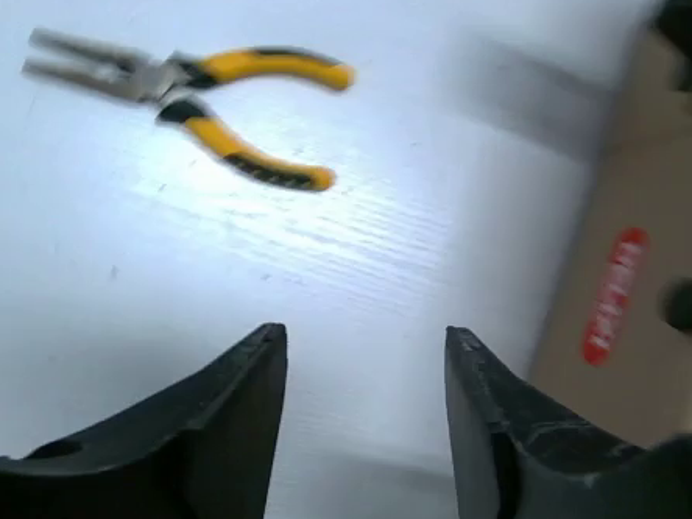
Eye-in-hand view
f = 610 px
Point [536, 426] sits three inches from the camera.
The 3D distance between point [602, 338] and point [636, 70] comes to seven inches.
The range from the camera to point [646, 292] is eleven inches.
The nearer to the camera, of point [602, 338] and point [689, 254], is point [689, 254].
